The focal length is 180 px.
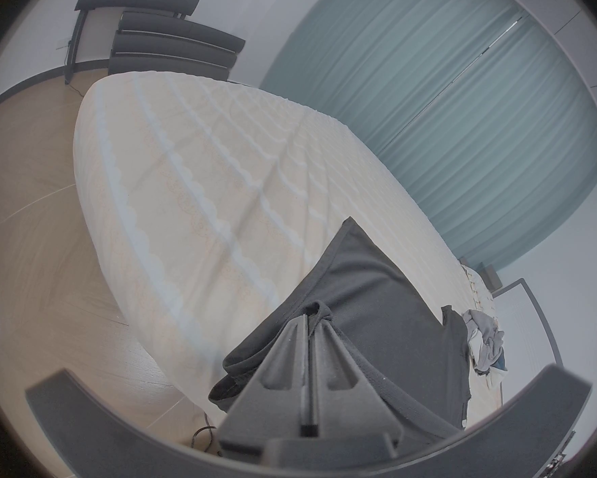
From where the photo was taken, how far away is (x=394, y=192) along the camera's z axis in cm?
78.6

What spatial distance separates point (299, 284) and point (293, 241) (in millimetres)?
57

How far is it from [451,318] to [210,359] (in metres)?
0.589

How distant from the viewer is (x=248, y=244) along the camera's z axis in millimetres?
185

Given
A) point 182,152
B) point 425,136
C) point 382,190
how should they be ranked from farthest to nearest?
point 425,136 > point 382,190 > point 182,152

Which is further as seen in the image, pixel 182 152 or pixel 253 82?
pixel 253 82

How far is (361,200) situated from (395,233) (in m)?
0.144

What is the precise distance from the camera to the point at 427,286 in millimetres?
417

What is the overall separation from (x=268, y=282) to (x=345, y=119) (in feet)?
5.836

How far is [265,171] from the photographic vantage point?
10.37 inches

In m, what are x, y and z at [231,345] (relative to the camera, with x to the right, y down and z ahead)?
(-0.055, 0.087, 0.127)

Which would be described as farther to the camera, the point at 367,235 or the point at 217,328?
the point at 367,235

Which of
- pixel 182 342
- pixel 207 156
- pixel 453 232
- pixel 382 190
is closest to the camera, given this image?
pixel 182 342

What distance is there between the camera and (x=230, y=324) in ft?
0.445

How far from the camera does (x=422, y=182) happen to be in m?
1.300

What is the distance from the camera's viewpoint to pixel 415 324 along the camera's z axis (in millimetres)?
266

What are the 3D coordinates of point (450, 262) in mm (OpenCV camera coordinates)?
(906, 150, 835)

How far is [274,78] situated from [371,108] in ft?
4.062

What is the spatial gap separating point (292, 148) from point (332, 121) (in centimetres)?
80.1

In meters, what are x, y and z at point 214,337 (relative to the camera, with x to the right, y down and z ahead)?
(-0.067, 0.079, 0.124)

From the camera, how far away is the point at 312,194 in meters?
0.309

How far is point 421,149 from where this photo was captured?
3.912 feet

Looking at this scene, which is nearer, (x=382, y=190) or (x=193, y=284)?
(x=193, y=284)
